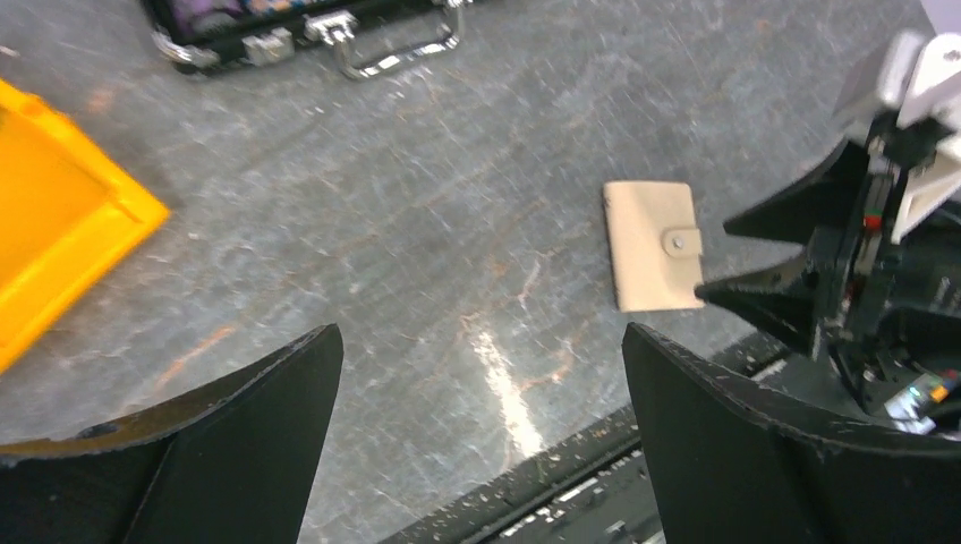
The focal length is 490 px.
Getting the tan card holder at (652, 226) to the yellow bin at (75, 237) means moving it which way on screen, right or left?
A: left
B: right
A: left
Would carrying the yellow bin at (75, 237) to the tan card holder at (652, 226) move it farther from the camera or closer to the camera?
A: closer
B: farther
B: farther
